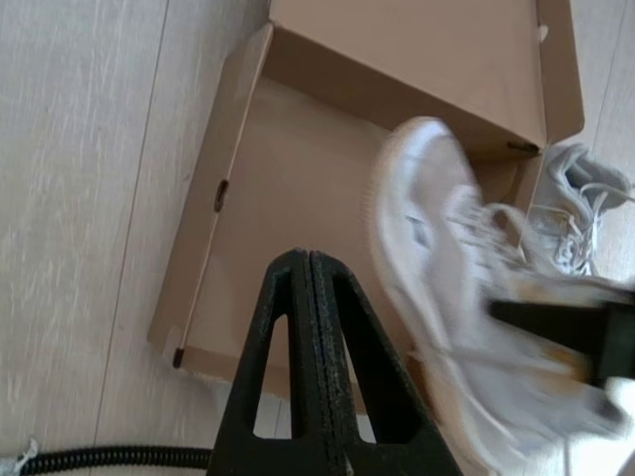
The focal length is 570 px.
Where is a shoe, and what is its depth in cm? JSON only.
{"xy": [585, 185], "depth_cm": 65.2}
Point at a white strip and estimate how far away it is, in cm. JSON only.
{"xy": [11, 464], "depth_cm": 55.0}
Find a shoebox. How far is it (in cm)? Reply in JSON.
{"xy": [380, 50], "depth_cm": 52.8}
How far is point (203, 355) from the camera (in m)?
0.590
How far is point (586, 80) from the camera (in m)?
0.769
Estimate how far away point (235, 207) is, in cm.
60.7
